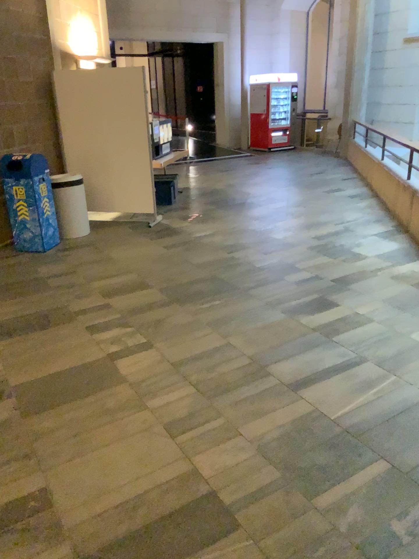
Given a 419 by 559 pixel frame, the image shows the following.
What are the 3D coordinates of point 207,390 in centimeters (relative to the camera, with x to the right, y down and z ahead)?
(-1, 68, 267)

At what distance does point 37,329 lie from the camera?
345cm

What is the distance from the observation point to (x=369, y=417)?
2.40m

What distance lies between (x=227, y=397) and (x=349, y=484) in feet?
2.69

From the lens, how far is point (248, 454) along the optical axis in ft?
7.17

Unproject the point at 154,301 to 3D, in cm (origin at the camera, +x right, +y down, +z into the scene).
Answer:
(-45, 23, 386)

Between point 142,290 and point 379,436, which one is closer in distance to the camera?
point 379,436

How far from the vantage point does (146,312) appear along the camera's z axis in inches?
144

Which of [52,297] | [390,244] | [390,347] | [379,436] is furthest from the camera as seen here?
[390,244]

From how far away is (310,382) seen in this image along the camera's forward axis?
8.90ft

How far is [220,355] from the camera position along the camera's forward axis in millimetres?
3027

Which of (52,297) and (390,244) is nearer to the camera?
(52,297)

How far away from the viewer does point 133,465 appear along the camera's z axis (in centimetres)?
214

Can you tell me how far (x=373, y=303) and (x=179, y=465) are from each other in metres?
2.18

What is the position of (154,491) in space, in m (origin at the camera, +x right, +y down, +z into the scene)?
(-0.23, 0.94, 2.00)

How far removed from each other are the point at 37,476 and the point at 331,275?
2.99 m

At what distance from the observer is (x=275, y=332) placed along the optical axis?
330 centimetres

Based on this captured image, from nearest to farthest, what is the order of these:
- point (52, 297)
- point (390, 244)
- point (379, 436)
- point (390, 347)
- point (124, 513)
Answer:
point (124, 513), point (379, 436), point (390, 347), point (52, 297), point (390, 244)

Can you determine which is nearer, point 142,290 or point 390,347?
point 390,347

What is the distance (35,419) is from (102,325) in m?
1.08

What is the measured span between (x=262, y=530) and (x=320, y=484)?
1.15ft

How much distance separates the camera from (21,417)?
2.50 m

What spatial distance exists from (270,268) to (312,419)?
7.19 ft
